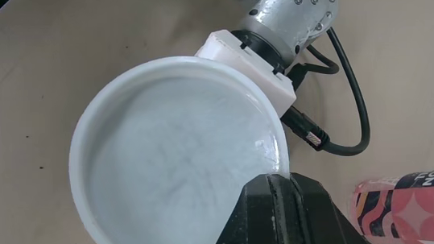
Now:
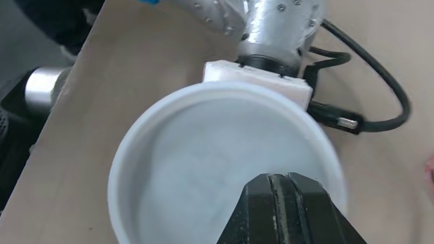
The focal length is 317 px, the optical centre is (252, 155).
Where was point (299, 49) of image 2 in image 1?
[297, 46]
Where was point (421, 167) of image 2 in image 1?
[353, 187]
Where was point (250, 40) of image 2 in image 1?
[257, 18]
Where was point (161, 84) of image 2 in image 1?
[150, 17]
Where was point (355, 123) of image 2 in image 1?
[319, 141]
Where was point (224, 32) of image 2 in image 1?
out of view
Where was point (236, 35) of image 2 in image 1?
[245, 5]
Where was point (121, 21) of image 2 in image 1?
out of view
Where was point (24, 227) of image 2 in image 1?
out of view
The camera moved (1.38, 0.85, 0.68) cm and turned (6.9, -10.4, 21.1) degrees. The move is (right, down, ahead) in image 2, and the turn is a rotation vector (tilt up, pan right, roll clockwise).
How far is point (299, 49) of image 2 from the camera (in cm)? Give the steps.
Same point in image 1: (297, 46)
Lens distortion: small
Corrected for the turn = (297, 46) rotated by (-6.9, 10.4, -21.1) degrees = (318, 65)
Shift in x = 318 - 299 = 19 px
Pixels from centre = 318 - 252 = 66 px
Depth = (focal length * move right - pixels from centre * move ahead) / shift = (317 * 1.38 - 66 * 0.68) / 19 = (437.46 - 44.88) / 19 = 392.58 / 19 = 20.7 cm
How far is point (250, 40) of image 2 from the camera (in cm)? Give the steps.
Same point in image 1: (257, 18)
Lens distortion: small
Corrected for the turn = (257, 18) rotated by (-6.9, 10.4, -21.1) degrees = (271, 57)
Shift in x = 271 - 250 = 21 px
Pixels from centre = 271 - 252 = 19 px
Depth = (focal length * move right - pixels from centre * move ahead) / shift = (317 * 1.38 - 19 * 0.68) / 21 = (437.46 - 12.92) / 21 = 424.54 / 21 = 20.2 cm
